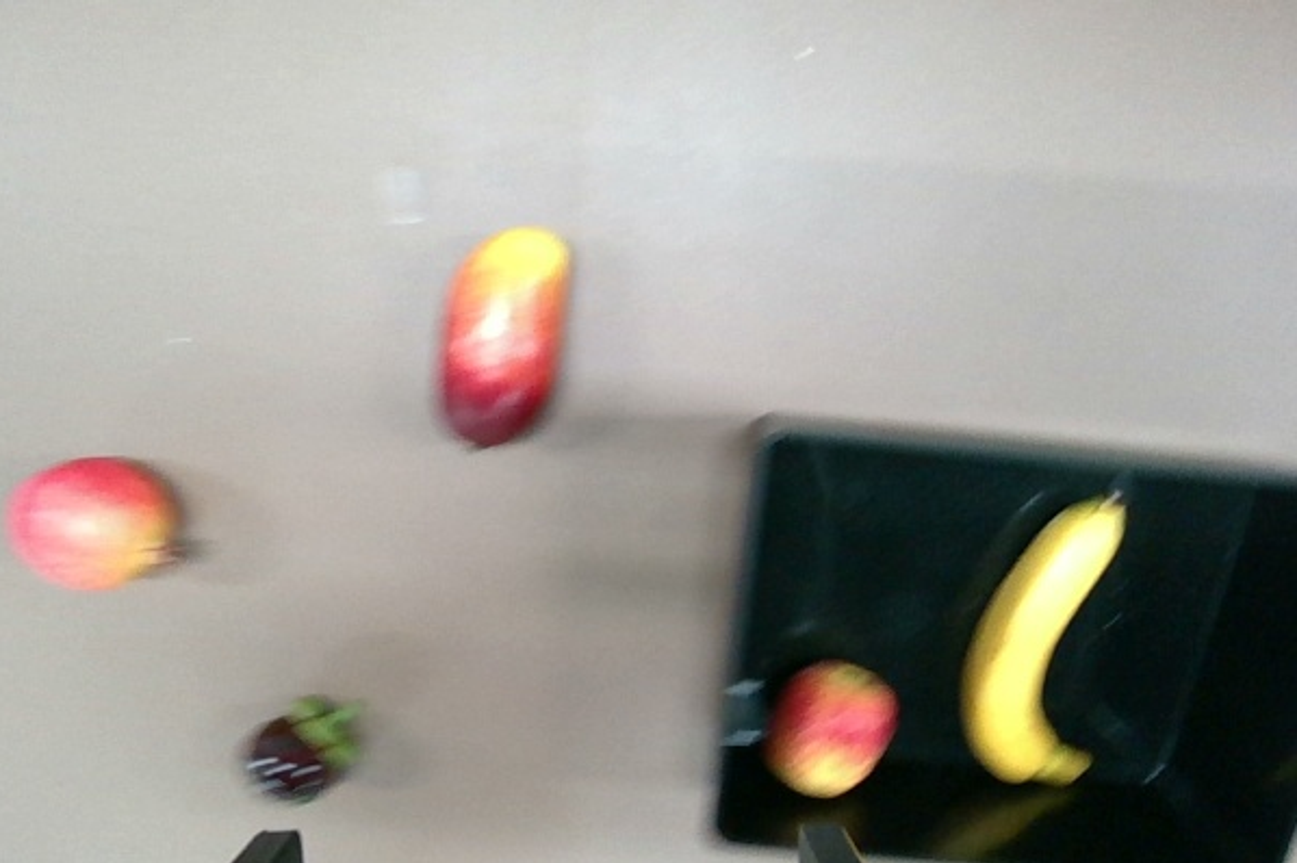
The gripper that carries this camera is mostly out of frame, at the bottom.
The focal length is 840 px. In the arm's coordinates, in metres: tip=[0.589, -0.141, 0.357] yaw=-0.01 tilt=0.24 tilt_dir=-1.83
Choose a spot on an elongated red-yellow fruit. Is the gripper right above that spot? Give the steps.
Elongated red-yellow fruit: at (502, 332)
Where the gripper would land: (627, 442)
Gap right in the image ≈ -0.062 m
Gap up in the image ≈ 0.071 m
Image right, in the arm's axes = (cos(yaw), sin(yaw)) = (cos(-0.01), sin(-0.01)) = (1.000, -0.010)
Image up, in the arm's axes = (-sin(yaw), cos(yaw)) = (0.010, 1.000)
Move = gap right * image right + gap up * image up = -0.062 * (1.000, -0.010) + 0.071 * (0.010, 1.000) = (-0.061, 0.072) m
New position = tip + move = (0.589, -0.141) + (-0.061, 0.072) = (0.528, -0.069) m
Distance to move = sqrt((-0.061)^2 + 0.072^2) = 0.094 m
Lined up (within 0.02 m)? 0.094 >= 0.02, so no
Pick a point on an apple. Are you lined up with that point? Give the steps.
Apple: at (831, 727)
Where the gripper would land: (627, 442)
Gap right in the image ≈ 0.120 m
Gap up in the image ≈ -0.158 m
Image right, in the arm's axes = (cos(yaw), sin(yaw)) = (cos(-0.01), sin(-0.01)) = (1.000, -0.010)
Image up, in the arm's axes = (-sin(yaw), cos(yaw)) = (0.010, 1.000)
Move = gap right * image right + gap up * image up = 0.120 * (1.000, -0.010) + (-0.158) * (0.010, 1.000) = (0.118, -0.159) m
New position = tip + move = (0.589, -0.141) + (0.118, -0.159) = (0.707, -0.300) m
Distance to move = sqrt(0.118^2 + (-0.159)^2) = 0.198 m
Lined up (within 0.02 m)? 0.198 >= 0.02, so no
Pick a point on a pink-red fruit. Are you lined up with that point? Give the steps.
Pink-red fruit: at (94, 521)
Where the gripper would land: (627, 442)
Gap right in the image ≈ -0.300 m
Gap up in the image ≈ -0.027 m
Image right, in the arm's axes = (cos(yaw), sin(yaw)) = (cos(-0.01), sin(-0.01)) = (1.000, -0.010)
Image up, in the arm's axes = (-sin(yaw), cos(yaw)) = (0.010, 1.000)
Move = gap right * image right + gap up * image up = -0.300 * (1.000, -0.010) + (-0.027) * (0.010, 1.000) = (-0.300, -0.024) m
New position = tip + move = (0.589, -0.141) + (-0.300, -0.024) = (0.289, -0.165) m
Distance to move = sqrt((-0.300)^2 + (-0.024)^2) = 0.301 m
Lined up (within 0.02 m)? 0.301 >= 0.02, so no
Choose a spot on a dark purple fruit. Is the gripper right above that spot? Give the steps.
Dark purple fruit: at (300, 749)
Where the gripper would land: (627, 442)
Gap right in the image ≈ -0.208 m
Gap up in the image ≈ -0.184 m
Image right, in the arm's axes = (cos(yaw), sin(yaw)) = (cos(-0.01), sin(-0.01)) = (1.000, -0.010)
Image up, in the arm's axes = (-sin(yaw), cos(yaw)) = (0.010, 1.000)
Move = gap right * image right + gap up * image up = -0.208 * (1.000, -0.010) + (-0.184) * (0.010, 1.000) = (-0.210, -0.182) m
New position = tip + move = (0.589, -0.141) + (-0.210, -0.182) = (0.379, -0.323) m
Distance to move = sqrt((-0.210)^2 + (-0.182)^2) = 0.278 m
Lined up (within 0.02 m)? 0.278 >= 0.02, so no
